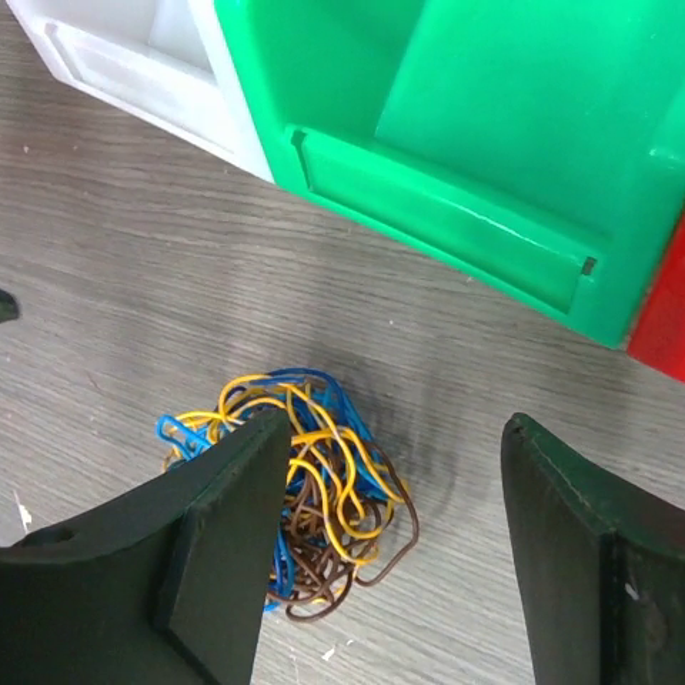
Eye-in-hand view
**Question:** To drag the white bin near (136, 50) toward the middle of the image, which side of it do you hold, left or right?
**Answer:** right

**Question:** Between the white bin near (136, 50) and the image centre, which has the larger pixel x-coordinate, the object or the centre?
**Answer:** the centre

